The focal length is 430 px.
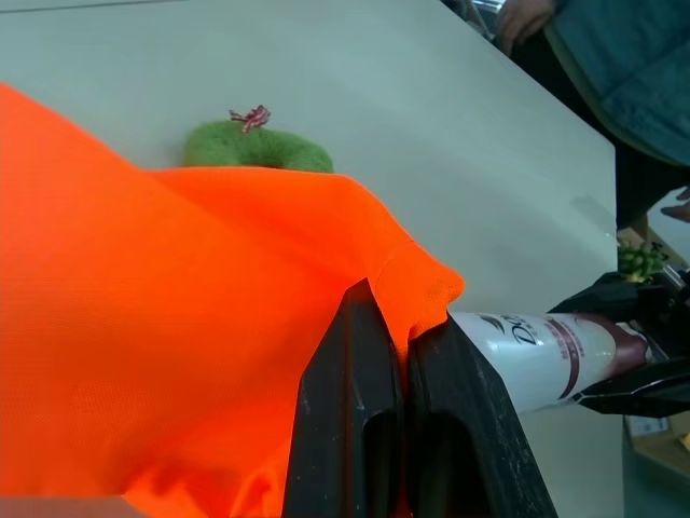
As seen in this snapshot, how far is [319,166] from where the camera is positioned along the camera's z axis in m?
0.23

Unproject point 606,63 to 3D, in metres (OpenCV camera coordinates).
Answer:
(0.389, -0.294, 0.623)

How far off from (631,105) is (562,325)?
0.62m

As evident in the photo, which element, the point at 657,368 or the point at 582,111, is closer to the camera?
the point at 657,368

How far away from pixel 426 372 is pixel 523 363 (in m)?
0.09

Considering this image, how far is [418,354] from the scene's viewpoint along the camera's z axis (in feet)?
0.22

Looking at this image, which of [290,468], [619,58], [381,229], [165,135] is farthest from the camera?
[619,58]

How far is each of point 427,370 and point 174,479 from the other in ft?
0.27

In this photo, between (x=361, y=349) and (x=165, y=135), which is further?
(x=165, y=135)

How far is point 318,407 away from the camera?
0.199ft

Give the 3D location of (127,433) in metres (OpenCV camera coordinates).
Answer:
(-0.056, 0.045, 0.110)

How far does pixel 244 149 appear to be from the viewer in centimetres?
21.7

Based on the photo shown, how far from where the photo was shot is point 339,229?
10.3 cm

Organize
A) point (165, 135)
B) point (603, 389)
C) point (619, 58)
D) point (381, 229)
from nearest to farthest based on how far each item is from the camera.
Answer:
point (381, 229) < point (603, 389) < point (165, 135) < point (619, 58)

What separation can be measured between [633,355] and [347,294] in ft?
0.49

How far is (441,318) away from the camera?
72 mm

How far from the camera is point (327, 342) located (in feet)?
0.23

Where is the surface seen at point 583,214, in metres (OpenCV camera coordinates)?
(0.251, -0.049, 0.443)

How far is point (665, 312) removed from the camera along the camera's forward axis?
0.649 feet

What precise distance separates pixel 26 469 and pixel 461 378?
0.358ft

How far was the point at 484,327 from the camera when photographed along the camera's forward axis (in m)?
0.13

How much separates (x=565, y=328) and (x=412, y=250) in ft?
0.34
